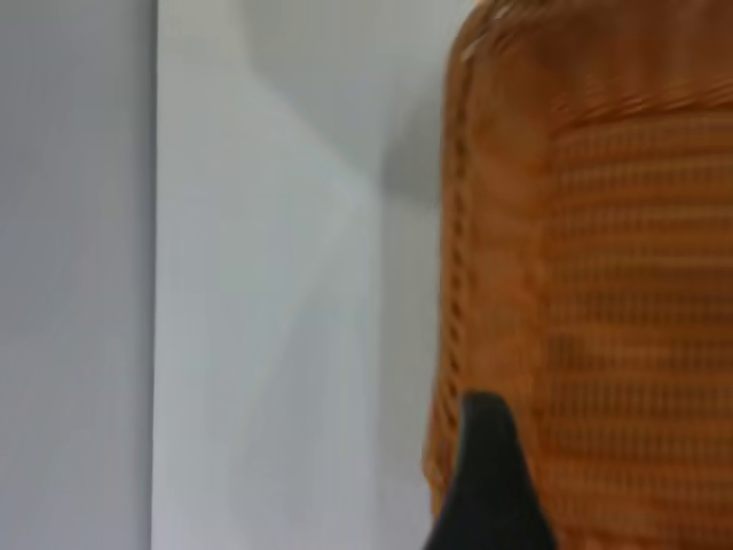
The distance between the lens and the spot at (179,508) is 48.6cm.
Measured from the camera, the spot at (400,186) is 40.7cm away.
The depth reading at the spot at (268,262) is 45.7cm.
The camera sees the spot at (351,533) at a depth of 43.3cm.
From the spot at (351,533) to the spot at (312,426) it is 6.9cm.
